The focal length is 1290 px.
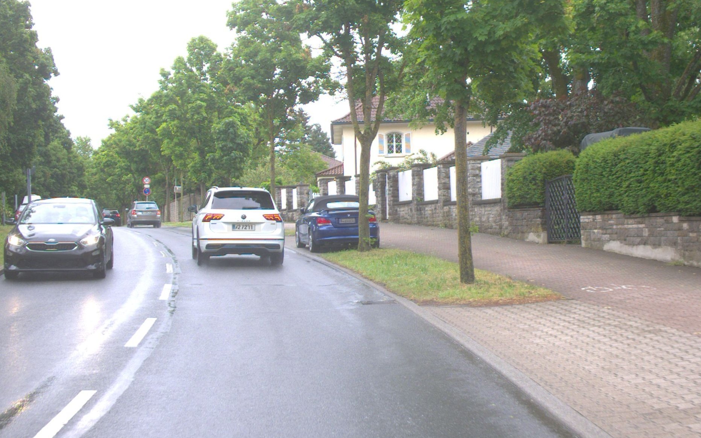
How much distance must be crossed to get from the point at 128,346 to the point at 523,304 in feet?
18.3

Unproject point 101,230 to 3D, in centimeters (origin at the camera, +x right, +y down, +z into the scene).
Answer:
(-459, 21, 2377)

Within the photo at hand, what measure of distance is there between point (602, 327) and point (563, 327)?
0.45 m

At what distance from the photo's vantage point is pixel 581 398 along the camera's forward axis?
9.55 m

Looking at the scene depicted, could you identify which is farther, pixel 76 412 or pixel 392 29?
pixel 392 29

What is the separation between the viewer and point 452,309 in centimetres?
1642

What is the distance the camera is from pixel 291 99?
46188 millimetres

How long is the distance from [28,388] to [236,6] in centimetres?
3721

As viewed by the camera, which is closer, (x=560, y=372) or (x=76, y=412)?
(x=76, y=412)

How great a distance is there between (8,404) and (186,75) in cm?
5639

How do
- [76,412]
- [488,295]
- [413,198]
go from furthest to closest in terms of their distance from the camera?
[413,198] → [488,295] → [76,412]

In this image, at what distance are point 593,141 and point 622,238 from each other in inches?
194

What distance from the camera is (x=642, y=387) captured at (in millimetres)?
9572

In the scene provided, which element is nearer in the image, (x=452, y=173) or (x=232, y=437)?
(x=232, y=437)

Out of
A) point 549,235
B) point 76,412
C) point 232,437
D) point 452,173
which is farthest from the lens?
point 452,173

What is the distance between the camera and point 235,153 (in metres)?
55.9

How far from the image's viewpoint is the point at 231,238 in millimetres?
25865

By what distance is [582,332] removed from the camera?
13.2 metres

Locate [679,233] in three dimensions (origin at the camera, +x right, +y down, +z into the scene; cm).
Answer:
(582, 26, 2283)

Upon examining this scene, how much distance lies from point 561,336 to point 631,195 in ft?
41.4

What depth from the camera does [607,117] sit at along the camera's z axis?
110 feet

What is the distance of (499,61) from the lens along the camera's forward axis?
19.0m

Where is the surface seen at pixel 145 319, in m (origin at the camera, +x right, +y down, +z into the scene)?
(-2.45, 1.20, 15.41)
